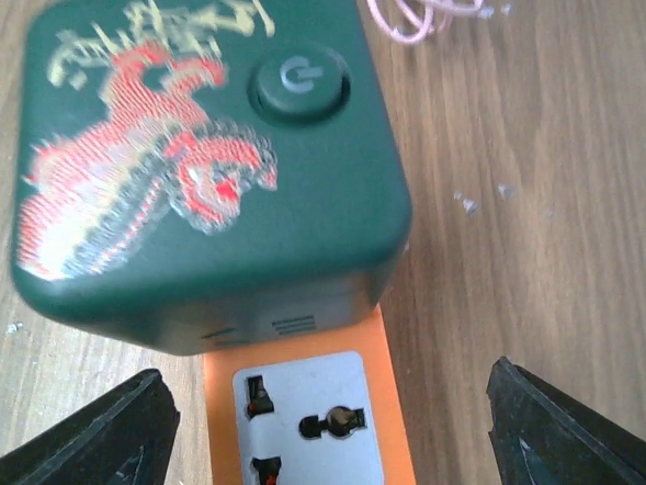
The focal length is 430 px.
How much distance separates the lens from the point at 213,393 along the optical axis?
105 mm

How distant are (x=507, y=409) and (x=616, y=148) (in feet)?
0.41

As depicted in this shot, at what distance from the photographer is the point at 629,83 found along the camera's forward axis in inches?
6.75

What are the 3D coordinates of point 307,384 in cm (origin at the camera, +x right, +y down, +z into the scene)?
(-0.4, 3.5, 10.6)

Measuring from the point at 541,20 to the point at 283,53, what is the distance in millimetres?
169

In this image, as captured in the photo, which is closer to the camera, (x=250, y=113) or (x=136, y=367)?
(x=250, y=113)

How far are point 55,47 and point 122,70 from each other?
0.040ft

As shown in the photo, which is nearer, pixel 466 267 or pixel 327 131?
pixel 327 131

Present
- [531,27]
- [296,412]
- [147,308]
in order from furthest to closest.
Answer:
[531,27] > [296,412] > [147,308]

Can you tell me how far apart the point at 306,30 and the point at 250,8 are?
1.0cm

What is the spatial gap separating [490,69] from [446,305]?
0.330 feet

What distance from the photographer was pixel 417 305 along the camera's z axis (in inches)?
5.72

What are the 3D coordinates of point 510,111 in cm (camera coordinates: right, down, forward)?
(7.4, -5.2, 16.8)

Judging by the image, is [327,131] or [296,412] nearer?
[327,131]

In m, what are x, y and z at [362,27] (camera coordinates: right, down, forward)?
(0.007, -0.035, 0.071)

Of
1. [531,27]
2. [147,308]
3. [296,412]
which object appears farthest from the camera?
[531,27]

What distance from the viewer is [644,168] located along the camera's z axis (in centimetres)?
16.0

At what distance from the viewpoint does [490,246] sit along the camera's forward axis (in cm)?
15.1

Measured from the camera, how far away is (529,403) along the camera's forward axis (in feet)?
0.27

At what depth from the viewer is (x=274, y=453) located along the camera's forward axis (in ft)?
0.33

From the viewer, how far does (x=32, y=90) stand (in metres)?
0.07

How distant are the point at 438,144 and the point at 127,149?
0.13m

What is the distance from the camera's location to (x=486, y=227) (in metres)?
0.15
